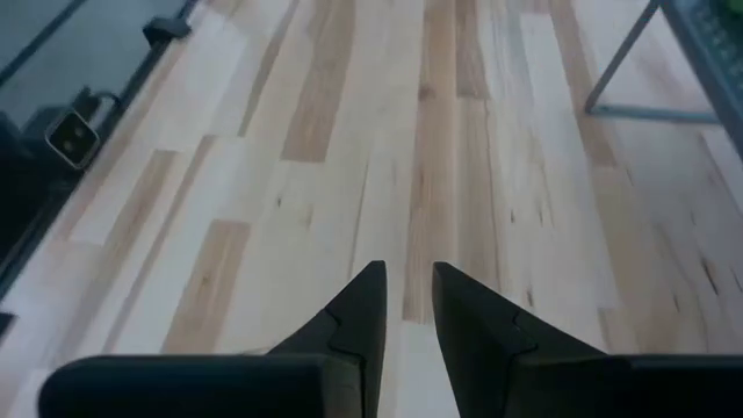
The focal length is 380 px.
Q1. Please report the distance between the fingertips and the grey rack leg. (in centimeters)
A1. 41.4 cm

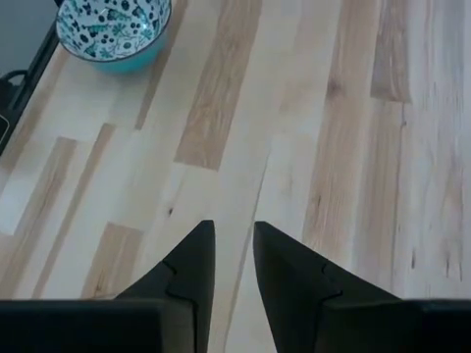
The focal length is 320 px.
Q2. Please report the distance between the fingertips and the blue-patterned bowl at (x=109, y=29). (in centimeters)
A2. 33.6 cm

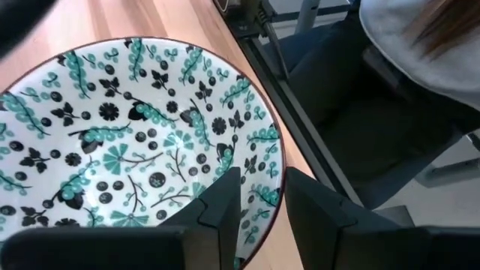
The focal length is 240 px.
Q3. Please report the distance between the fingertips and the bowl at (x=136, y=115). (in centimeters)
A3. 7.6 cm

